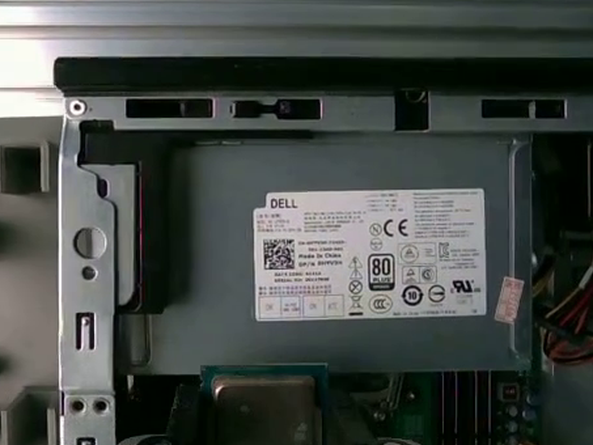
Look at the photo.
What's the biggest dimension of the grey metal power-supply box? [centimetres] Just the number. 12.1
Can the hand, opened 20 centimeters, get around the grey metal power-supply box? yes
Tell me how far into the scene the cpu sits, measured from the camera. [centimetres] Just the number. 14.8
